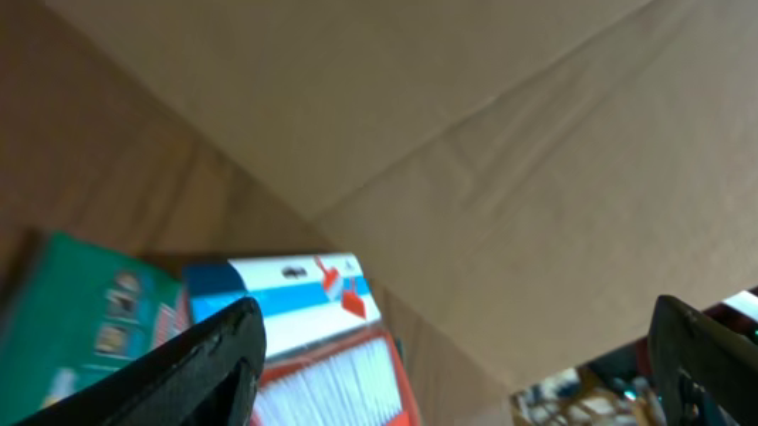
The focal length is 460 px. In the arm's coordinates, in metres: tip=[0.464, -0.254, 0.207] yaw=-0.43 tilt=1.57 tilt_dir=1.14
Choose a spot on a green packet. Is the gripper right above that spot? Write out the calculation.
Green packet: at (95, 311)
Spot straight below the gripper: below the image
Offset right in the image ≈ -0.040 m
Offset up in the image ≈ 0.099 m
Image right, in the arm's axes = (cos(yaw), sin(yaw)) = (cos(-0.43), sin(-0.43)) = (0.909, -0.417)
Image up, in the arm's axes = (-sin(yaw), cos(yaw)) = (0.417, 0.909)
Move = offset right × image right + offset up × image up = -0.040 × (0.909, -0.417) + 0.099 × (0.417, 0.909) = (0.005, 0.107) m
Goal = tip + move = (0.464, -0.254) + (0.005, 0.107) = (0.469, -0.147) m
Distance to move = √(0.005² + 0.107²) = 0.107 m
Lined up (within 0.02 m)? 0.107 ≥ 0.02, so no
